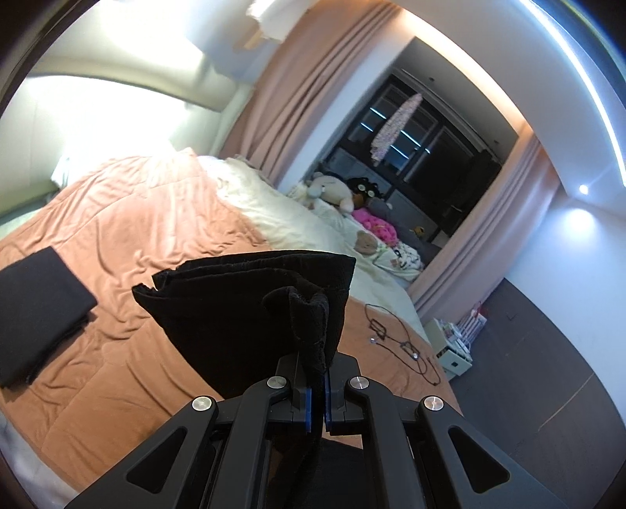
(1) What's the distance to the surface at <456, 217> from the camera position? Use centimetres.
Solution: 219.8 centimetres
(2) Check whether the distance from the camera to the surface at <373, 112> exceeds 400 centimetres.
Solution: nope
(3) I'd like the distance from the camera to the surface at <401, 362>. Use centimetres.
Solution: 88.2 centimetres
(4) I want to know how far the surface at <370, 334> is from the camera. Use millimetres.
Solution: 915 millimetres
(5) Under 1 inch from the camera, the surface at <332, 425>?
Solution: nope
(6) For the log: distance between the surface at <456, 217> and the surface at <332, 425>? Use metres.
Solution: 2.665 metres
